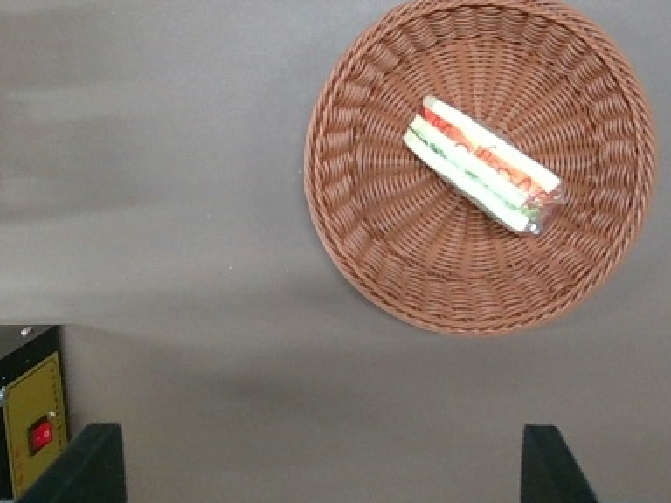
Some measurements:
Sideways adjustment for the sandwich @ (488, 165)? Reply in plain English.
Taken left-right from the claw, the sandwich @ (488, 165) is located 9.9 cm to the right.
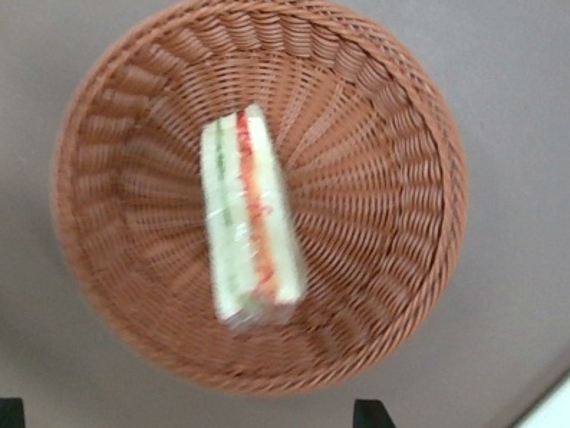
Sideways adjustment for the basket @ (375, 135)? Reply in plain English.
Taken left-right from the claw, the basket @ (375, 135) is located 11.7 cm to the right.
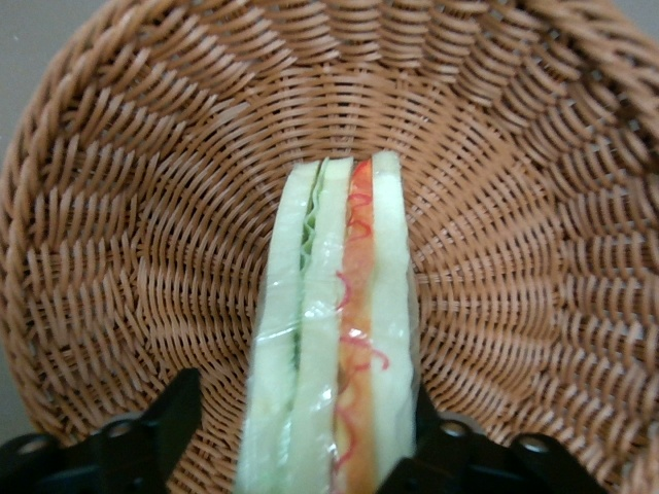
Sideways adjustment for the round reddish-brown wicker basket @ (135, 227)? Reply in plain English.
Taken left-right from the claw, the round reddish-brown wicker basket @ (135, 227) is located 8.6 cm to the left.
